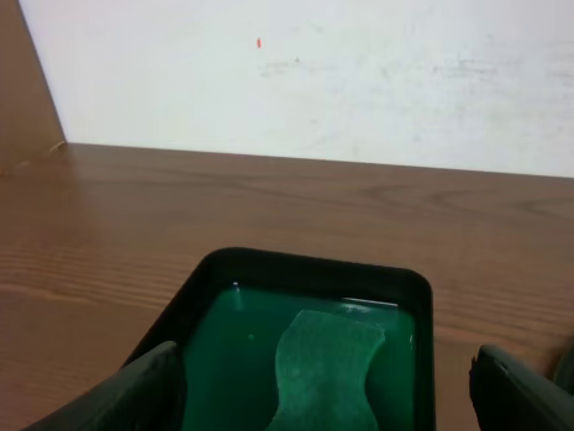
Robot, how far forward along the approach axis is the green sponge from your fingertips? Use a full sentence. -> In the gripper's forward direction, the gap from the tips to the green sponge measures 13.5 cm.
